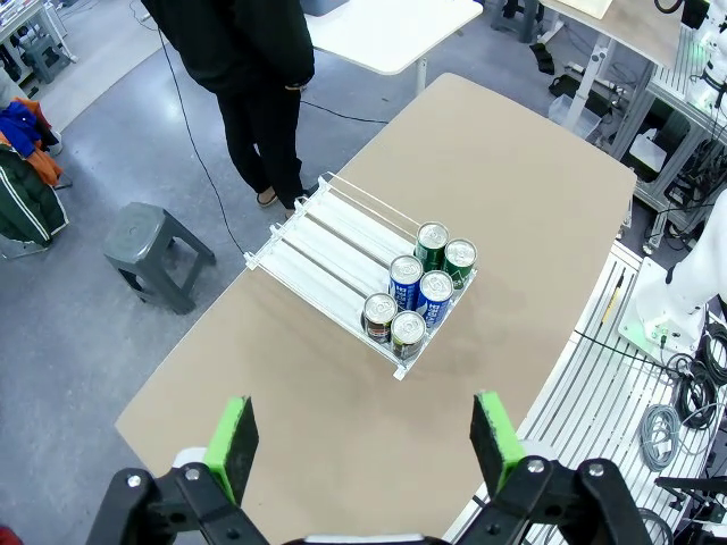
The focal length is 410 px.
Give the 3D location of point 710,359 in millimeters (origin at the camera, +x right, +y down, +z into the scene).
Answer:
(864, 211, 742)

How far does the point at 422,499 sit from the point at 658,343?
0.661 m

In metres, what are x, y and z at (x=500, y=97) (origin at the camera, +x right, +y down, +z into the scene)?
(0.360, -0.473, 0.977)

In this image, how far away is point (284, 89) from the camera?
1.203 metres

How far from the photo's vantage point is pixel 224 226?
6.333ft

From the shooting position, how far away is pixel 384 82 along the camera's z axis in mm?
2315

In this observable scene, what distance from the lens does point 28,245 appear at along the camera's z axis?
1936 millimetres

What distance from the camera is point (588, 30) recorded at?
261.4 centimetres

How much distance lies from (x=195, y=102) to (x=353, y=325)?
229.7 centimetres

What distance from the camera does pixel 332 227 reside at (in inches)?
32.33

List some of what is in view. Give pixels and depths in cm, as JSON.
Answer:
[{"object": "table", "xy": [510, 170], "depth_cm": 87.1}]

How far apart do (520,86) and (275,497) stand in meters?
2.578

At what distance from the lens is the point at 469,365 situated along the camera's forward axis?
69.7 centimetres

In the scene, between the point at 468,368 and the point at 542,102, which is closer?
the point at 468,368

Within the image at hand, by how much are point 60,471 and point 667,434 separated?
229.2 cm

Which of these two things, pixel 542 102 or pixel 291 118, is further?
pixel 542 102

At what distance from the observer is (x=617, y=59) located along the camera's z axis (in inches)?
95.17

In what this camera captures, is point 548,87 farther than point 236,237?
Yes
